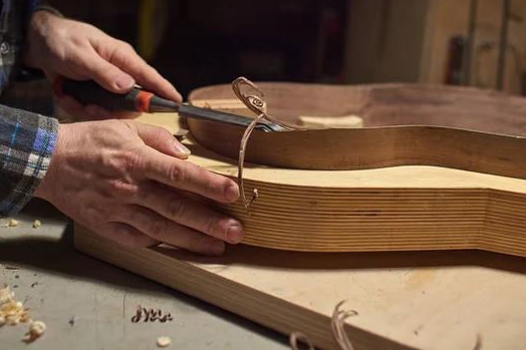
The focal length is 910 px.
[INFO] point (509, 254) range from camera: 0.80 m
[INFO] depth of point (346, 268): 0.77 m
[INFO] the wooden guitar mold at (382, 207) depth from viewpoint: 0.76 m
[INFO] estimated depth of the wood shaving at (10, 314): 0.72 m
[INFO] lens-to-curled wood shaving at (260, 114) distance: 0.79 m
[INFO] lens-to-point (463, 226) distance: 0.78 m
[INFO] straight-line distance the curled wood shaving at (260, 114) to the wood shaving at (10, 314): 0.27 m
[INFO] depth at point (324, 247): 0.77 m
